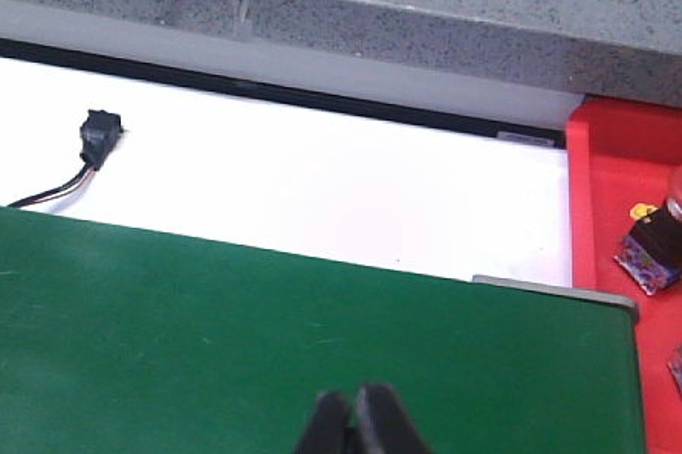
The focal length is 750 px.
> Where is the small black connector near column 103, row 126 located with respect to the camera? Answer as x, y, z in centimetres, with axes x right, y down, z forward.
-15.5, -7.3, 47.7
